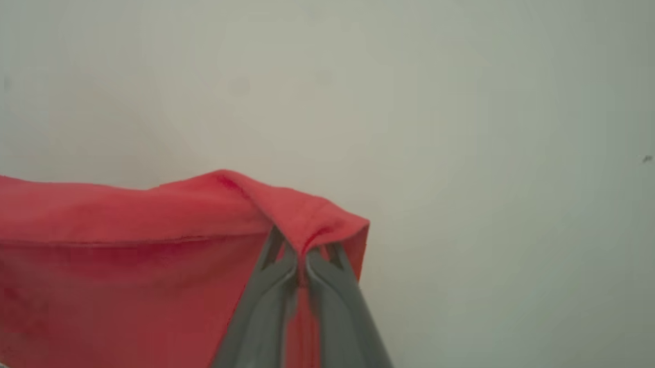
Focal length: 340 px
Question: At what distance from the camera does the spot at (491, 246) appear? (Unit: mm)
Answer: 307 mm

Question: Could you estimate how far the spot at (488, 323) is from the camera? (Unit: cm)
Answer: 33.2 cm

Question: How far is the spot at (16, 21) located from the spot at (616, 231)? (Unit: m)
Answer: 0.575 m

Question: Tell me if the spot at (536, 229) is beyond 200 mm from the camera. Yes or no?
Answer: yes

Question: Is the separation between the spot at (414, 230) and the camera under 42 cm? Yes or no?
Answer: yes

